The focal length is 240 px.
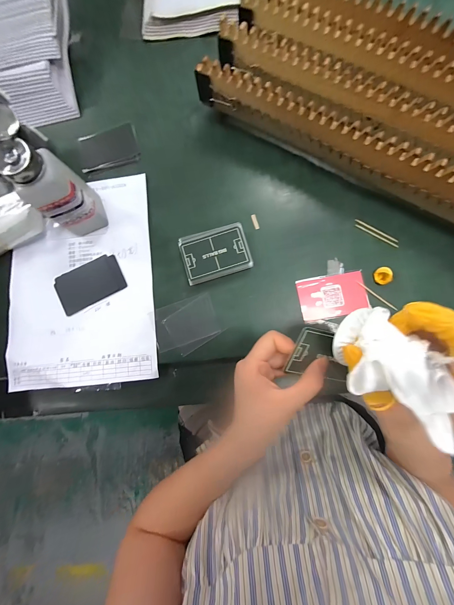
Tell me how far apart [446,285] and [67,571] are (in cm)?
173.0

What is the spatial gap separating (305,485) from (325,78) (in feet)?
1.519

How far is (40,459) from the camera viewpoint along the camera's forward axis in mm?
1075

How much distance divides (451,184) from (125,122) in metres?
0.444

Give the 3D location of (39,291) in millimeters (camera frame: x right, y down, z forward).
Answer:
(-267, -16, 348)

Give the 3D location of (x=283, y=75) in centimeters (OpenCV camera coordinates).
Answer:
(7.3, -29.3, 31.5)

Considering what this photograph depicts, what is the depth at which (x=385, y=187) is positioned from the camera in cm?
31.3

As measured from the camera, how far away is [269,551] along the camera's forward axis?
0.655 ft

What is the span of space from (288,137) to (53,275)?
1.256 ft

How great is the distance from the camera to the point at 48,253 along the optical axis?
1.186 ft

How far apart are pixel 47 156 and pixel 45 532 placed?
1.544 metres

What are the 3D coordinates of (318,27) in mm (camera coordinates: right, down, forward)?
(112, -338, 300)

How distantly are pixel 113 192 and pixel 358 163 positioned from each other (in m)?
0.340

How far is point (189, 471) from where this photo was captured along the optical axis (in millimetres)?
296

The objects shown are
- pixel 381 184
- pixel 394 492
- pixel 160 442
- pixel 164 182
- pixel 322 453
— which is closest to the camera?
pixel 394 492

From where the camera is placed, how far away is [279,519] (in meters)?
0.222

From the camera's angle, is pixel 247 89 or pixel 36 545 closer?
pixel 247 89

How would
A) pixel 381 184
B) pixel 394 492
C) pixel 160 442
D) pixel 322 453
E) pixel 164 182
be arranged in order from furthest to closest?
pixel 160 442, pixel 164 182, pixel 381 184, pixel 322 453, pixel 394 492

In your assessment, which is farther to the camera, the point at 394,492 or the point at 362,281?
the point at 362,281

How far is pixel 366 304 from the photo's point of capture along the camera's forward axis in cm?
31.6

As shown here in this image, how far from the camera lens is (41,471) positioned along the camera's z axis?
3.506ft

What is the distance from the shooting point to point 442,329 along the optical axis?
155mm
